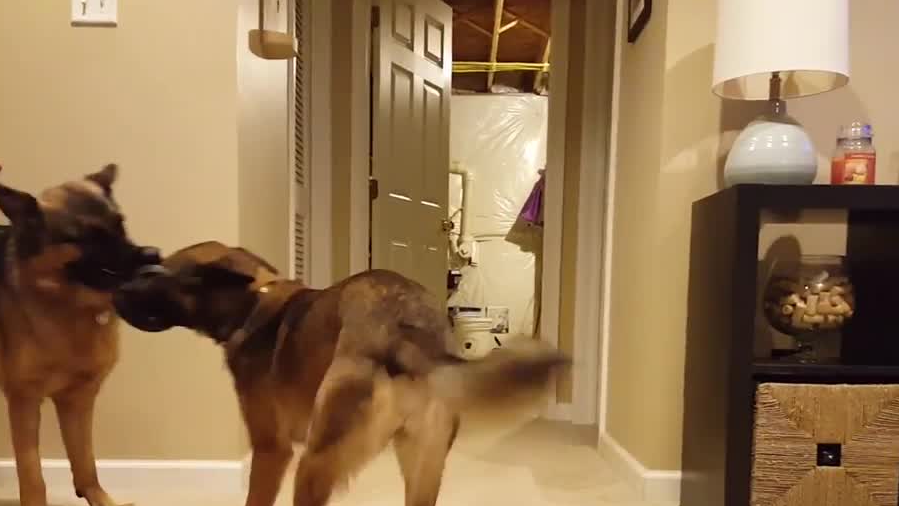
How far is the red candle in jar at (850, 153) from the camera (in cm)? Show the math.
Opposite edges: (853, 122), (853, 184)
Real size: about 15.3 cm
Apparent size = 184 - 122 = 62 px
Focal length: about 800 px
Depth = focal length * real size / apparent size = 800 * 15.3 / 62 = 197.4 cm
